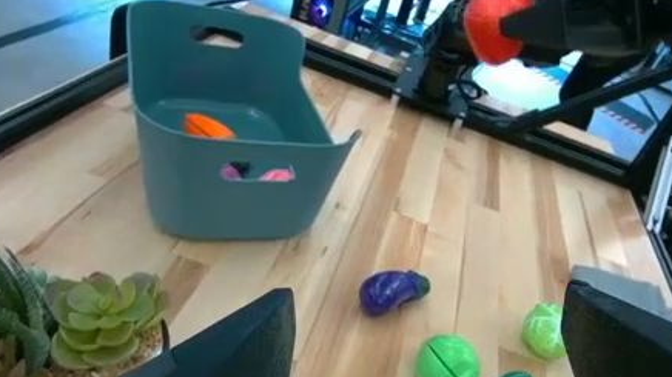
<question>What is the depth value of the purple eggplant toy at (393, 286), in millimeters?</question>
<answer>approx. 436 millimeters</answer>
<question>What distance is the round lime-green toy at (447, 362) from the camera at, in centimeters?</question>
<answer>approx. 37.3 centimeters</answer>
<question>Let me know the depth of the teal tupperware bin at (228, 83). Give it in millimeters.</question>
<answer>approx. 610 millimeters</answer>
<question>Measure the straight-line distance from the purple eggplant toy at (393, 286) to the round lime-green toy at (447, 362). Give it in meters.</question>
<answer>approx. 0.088 meters</answer>
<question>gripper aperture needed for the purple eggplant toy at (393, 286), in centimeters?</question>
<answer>approx. 3.2 centimeters</answer>
